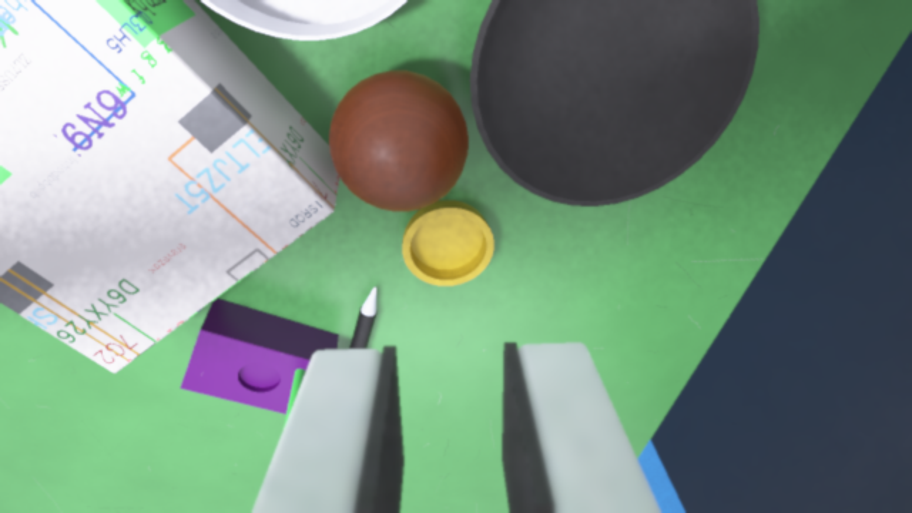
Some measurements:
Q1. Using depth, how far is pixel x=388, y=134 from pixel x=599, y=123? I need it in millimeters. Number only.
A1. 120

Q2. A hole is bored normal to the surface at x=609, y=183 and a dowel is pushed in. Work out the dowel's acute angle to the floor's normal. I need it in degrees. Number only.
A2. 55

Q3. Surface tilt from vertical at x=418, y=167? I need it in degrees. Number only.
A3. 77

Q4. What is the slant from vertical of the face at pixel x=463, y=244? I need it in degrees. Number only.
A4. 90

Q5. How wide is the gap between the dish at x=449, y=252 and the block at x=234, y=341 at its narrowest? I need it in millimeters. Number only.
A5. 70

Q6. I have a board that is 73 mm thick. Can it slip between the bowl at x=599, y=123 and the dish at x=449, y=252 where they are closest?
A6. No

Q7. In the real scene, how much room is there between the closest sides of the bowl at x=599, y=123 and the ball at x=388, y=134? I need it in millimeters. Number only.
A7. 4

